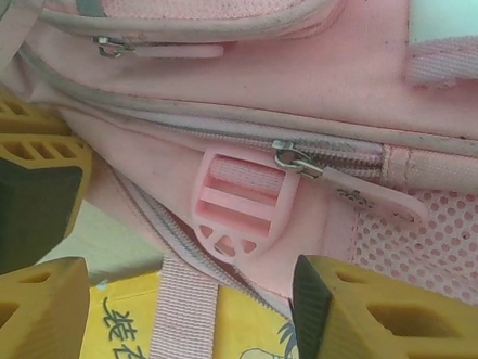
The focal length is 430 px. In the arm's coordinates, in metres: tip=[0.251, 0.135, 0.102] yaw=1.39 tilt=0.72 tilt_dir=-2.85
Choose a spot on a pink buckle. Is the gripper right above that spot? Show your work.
Pink buckle: at (239, 206)
Spot straight below the gripper: (249, 249)
Offset right in the image ≈ -0.003 m
Offset up in the image ≈ 0.014 m
Image right, in the arm's axes = (cos(yaw), sin(yaw)) = (cos(1.39), sin(1.39)) = (0.180, 0.984)
Image up, in the arm's axes = (-sin(yaw), cos(yaw)) = (-0.984, 0.180)
Move = offset right × image right + offset up × image up = -0.003 × (0.180, 0.984) + 0.014 × (-0.984, 0.180) = (-0.014, 0.000) m
New position = tip + move = (0.251, 0.135) + (-0.014, 0.000) = (0.237, 0.135) m
Distance to move = √((-0.014)² + 0.000²) = 0.014 m
Lined up (within 0.02 m)? 0.014 < 0.02, so yes
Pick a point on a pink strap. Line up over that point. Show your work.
Pink strap: at (184, 315)
Spot straight below the gripper: (249, 249)
Offset right in the image ≈ -0.035 m
Offset up in the image ≈ -0.031 m
Image right, in the arm's axes = (cos(yaw), sin(yaw)) = (cos(1.39), sin(1.39)) = (0.180, 0.984)
Image up, in the arm's axes = (-sin(yaw), cos(yaw)) = (-0.984, 0.180)
Move = offset right × image right + offset up × image up = -0.035 × (0.180, 0.984) + (-0.031) × (-0.984, 0.180) = (0.024, -0.040) m
New position = tip + move = (0.251, 0.135) + (0.024, -0.040) = (0.275, 0.095) m
Distance to move = √(0.024² + (-0.040)²) = 0.047 m
Lined up before the move (within 0.02 m)? 0.047 ≥ 0.02, so no
